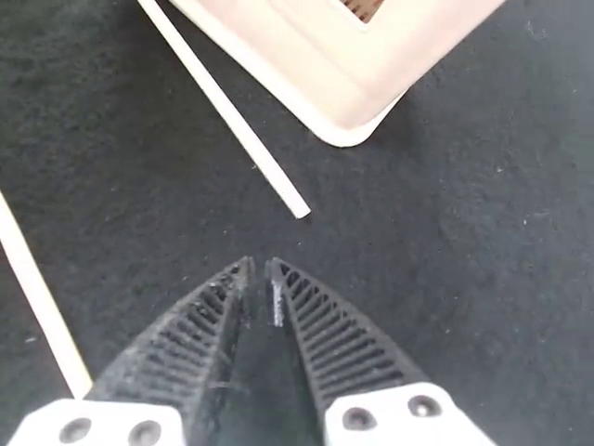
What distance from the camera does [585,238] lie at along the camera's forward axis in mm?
220

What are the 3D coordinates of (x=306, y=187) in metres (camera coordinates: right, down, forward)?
(0.006, -0.012, 0.176)

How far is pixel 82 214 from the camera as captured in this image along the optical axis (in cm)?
14.6

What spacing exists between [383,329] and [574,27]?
0.837 feet

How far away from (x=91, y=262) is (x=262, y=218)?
0.204 feet

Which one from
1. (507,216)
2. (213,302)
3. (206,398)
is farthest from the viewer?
(507,216)

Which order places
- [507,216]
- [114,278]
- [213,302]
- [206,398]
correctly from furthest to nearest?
[507,216]
[114,278]
[213,302]
[206,398]

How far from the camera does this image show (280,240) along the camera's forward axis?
166 mm

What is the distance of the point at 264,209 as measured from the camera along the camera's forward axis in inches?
6.58

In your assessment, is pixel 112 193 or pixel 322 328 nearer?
pixel 322 328

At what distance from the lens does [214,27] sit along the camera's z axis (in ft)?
0.586

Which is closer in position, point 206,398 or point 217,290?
point 206,398

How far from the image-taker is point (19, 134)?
0.147 m

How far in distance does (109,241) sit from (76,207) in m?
0.016

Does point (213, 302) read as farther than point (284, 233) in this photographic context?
No

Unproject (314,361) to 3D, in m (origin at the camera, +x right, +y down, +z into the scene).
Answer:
(0.005, 0.031, 0.092)

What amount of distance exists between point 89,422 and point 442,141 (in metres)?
0.187

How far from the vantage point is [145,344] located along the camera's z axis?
94mm

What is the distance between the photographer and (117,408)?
0.076 metres

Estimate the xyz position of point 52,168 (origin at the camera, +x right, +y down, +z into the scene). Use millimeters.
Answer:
(-83, -17, 147)

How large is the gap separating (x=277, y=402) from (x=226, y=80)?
0.129 metres

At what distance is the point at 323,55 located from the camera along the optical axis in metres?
0.158

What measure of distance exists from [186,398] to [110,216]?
0.088m
